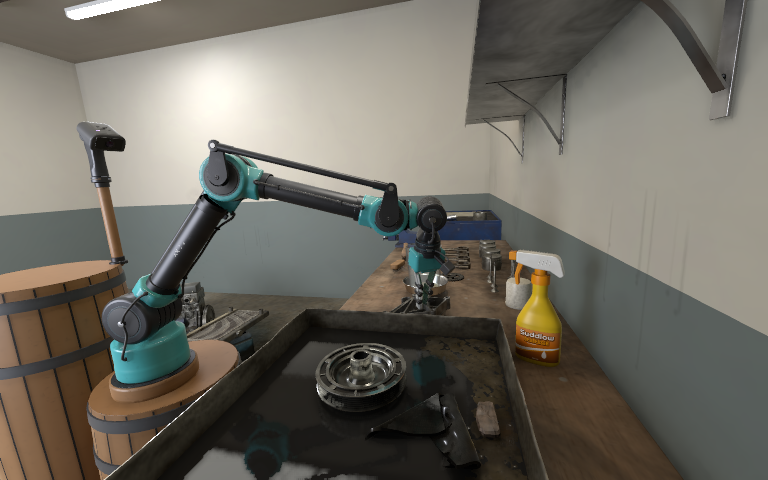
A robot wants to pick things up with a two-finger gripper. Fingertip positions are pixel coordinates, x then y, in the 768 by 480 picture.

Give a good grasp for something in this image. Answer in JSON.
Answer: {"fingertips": [[467, 419], [503, 421]]}

